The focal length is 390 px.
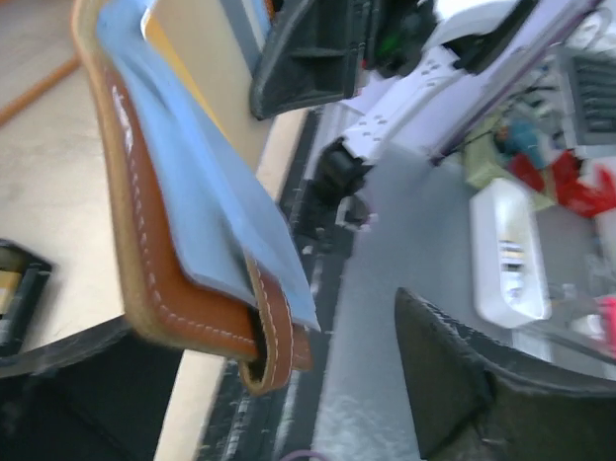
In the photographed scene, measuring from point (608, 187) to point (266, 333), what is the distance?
11.527 ft

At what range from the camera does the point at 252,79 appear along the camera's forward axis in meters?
0.157

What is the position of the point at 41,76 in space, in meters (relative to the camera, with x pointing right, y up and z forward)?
(-0.451, 0.261, 0.651)

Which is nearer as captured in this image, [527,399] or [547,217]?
[527,399]

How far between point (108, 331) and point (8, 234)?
1.772 ft

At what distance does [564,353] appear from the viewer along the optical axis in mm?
800

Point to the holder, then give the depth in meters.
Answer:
(142, 258), 0.061 meters

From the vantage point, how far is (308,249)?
26.55 inches

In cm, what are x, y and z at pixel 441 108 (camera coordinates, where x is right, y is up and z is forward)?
(30.4, 27.9, 86.7)

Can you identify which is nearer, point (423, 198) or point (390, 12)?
point (390, 12)

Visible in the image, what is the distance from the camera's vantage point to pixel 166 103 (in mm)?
82

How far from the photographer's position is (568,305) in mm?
866

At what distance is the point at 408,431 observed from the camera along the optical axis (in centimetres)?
57.9

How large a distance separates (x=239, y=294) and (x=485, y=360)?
0.054 m

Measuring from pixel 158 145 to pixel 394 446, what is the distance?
610 mm

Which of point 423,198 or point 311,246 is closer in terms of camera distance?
point 311,246

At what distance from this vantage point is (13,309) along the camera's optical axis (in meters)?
0.433

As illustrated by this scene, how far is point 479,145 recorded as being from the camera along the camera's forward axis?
968mm
